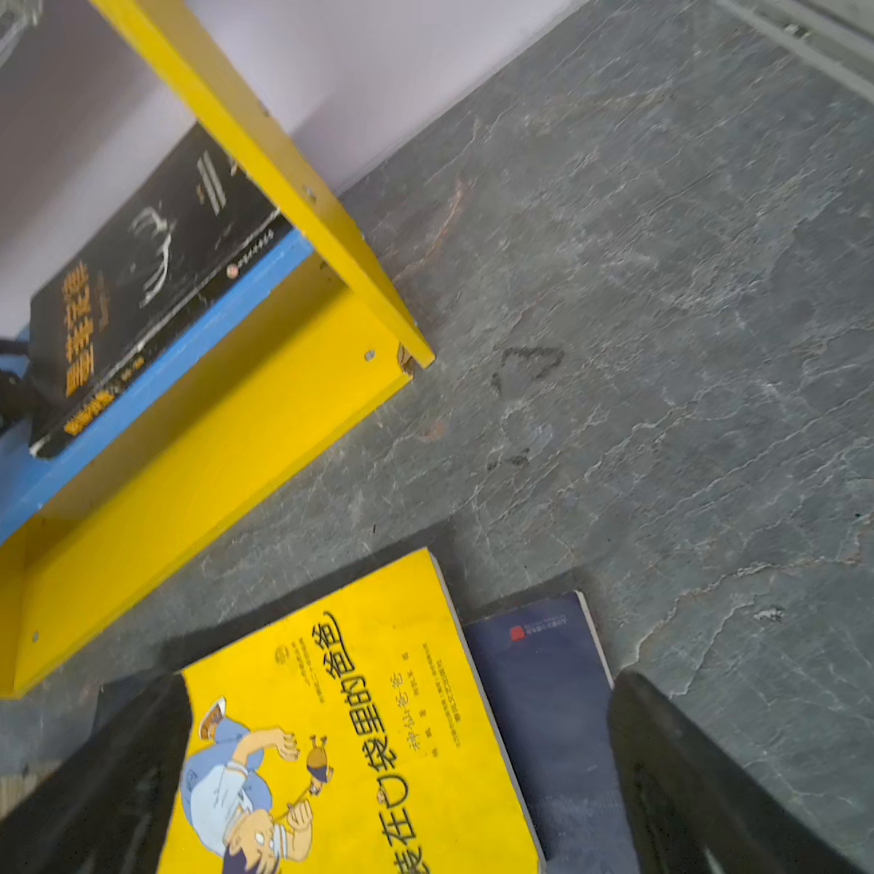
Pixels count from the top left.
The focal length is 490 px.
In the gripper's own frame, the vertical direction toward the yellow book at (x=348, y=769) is down.
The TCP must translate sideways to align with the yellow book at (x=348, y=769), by 2 cm to the left.
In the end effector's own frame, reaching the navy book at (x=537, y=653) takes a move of 7 cm to the right, 12 cm down and 11 cm forward.
